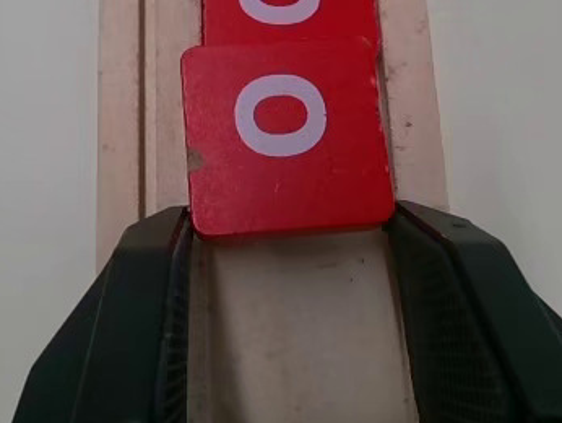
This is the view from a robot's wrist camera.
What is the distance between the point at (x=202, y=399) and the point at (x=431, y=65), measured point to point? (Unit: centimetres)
~6.9 cm

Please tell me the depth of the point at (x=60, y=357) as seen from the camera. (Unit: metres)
~0.065 m

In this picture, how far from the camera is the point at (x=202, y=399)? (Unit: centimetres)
~9.9 cm

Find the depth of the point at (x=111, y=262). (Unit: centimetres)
~7.7 cm

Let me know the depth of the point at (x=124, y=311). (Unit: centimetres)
~6.9 cm

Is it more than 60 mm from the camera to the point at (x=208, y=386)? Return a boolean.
true

